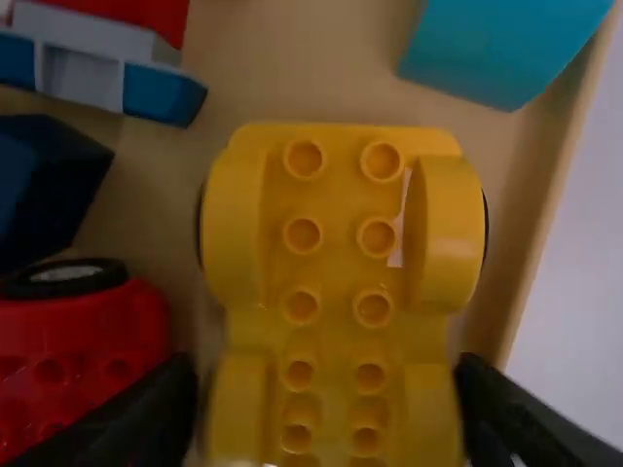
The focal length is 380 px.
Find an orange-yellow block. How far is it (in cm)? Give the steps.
Position in the image: (343, 231)
Endpoints: (216, 295), (470, 295)
Apparent span = 470 − 216 = 254 px
Physical span ≈ 5.2 cm
Distance from the camera = focal length × physical span / apparent span = 380 × 5.2 / 254 = 7.8 cm
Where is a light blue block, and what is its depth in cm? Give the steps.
Position in the image: (490, 53)
Endpoints: (404, 55), (575, 55)
Apparent span = 575 − 404 = 171 px
Physical span ≈ 3.5 cm
Distance from the camera = focal length × physical span / apparent span = 380 × 3.5 / 171 = 7.8 cm
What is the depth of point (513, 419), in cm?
6.6
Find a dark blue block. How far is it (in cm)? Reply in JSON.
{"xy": [53, 165], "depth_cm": 7.8}
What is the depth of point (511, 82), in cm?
8.7
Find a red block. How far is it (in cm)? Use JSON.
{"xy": [163, 17], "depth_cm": 8.7}
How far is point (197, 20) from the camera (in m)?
0.098
